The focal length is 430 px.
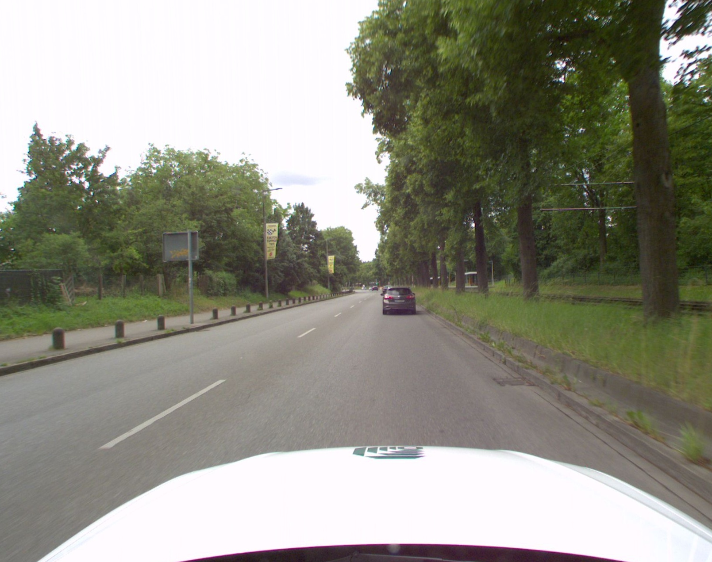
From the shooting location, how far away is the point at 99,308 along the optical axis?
1936 centimetres

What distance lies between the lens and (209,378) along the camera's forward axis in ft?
24.2

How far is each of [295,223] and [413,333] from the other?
56294mm

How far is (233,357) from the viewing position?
953 cm

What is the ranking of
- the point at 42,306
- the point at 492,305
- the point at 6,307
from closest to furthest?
the point at 492,305 < the point at 6,307 < the point at 42,306

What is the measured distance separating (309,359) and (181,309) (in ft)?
60.8

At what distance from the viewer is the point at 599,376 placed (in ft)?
17.3

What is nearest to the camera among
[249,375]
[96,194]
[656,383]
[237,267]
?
[656,383]

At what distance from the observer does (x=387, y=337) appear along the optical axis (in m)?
12.5

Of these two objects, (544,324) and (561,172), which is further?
(561,172)

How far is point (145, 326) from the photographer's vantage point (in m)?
17.7

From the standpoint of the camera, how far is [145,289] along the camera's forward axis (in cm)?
2726

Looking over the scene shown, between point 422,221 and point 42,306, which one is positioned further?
point 422,221

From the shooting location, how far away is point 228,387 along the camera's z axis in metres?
6.64

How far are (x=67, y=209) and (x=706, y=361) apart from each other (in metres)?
28.0

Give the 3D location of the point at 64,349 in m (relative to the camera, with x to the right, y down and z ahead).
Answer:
(-7.43, 1.73, 11.53)

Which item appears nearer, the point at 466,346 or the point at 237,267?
the point at 466,346

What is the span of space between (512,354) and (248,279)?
36.1 m

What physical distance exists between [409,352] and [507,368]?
258cm

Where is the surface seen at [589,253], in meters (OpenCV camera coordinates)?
(22.04, -2.54, 38.99)

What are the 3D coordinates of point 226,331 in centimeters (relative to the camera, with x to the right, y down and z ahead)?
(-464, 182, 1594)

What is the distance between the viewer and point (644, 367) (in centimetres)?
463

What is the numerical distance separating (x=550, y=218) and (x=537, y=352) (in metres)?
52.0
